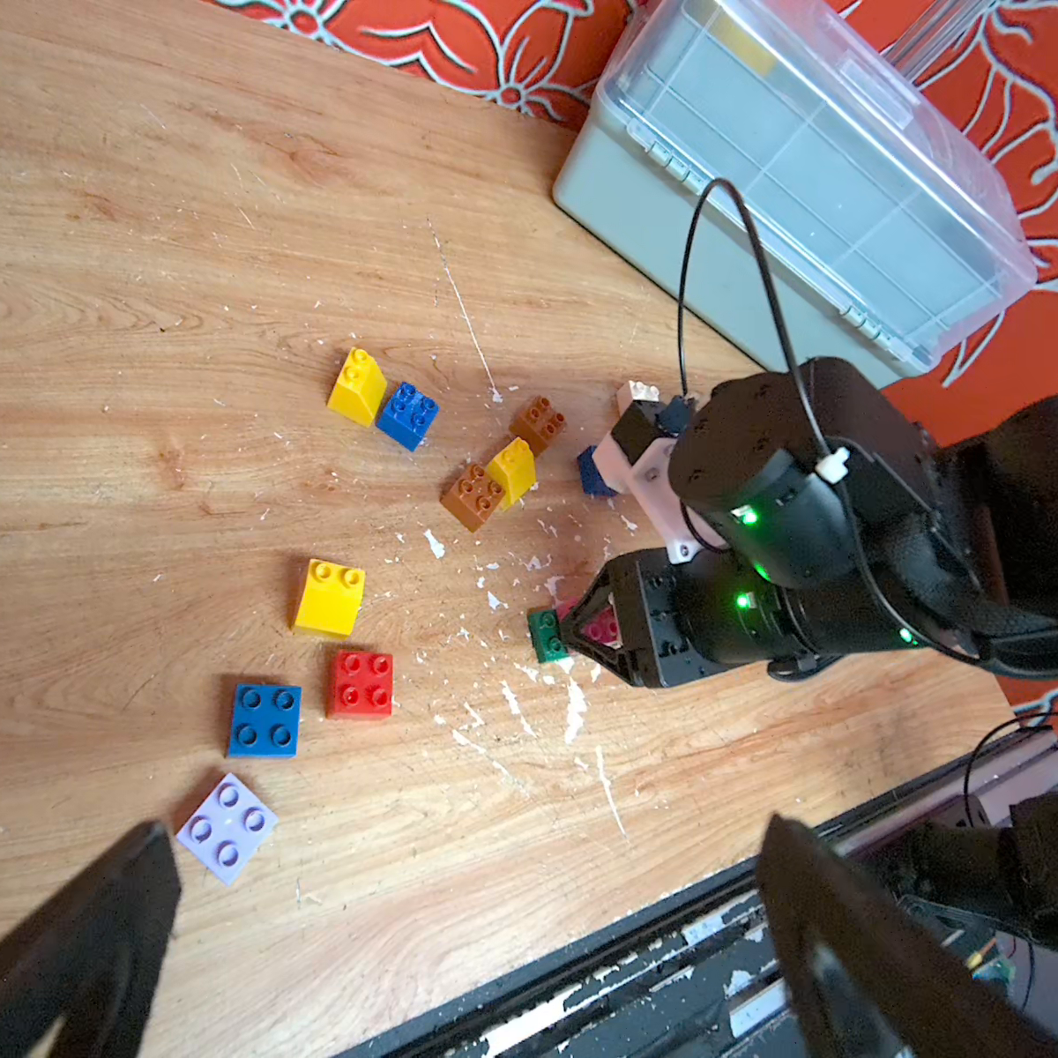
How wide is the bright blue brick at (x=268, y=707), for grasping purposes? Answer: 32 mm
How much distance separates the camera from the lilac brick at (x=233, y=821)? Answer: 270 mm
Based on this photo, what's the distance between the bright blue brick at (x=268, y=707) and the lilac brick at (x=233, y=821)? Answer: 49 mm
